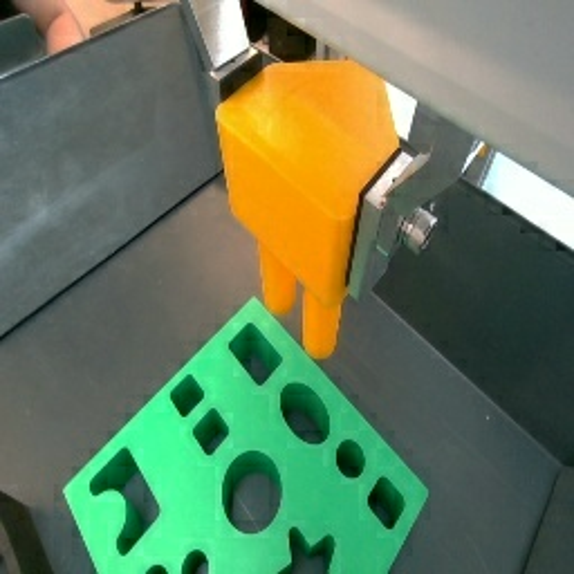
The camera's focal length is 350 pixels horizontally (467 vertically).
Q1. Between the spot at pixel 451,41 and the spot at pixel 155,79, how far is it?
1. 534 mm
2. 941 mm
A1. 1

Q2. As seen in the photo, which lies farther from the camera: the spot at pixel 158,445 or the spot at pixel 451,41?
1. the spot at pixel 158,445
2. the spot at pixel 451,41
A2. 1

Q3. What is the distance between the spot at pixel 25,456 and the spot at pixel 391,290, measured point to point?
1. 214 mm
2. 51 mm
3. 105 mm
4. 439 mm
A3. 4

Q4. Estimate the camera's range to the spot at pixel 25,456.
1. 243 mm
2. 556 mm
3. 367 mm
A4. 3

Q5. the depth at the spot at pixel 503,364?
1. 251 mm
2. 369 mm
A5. 2

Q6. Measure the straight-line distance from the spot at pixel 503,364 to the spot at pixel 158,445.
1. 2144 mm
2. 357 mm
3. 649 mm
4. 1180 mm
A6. 2

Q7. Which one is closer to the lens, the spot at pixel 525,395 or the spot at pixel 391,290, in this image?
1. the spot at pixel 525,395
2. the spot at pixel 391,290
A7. 1

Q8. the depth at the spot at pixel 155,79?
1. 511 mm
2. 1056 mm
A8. 1

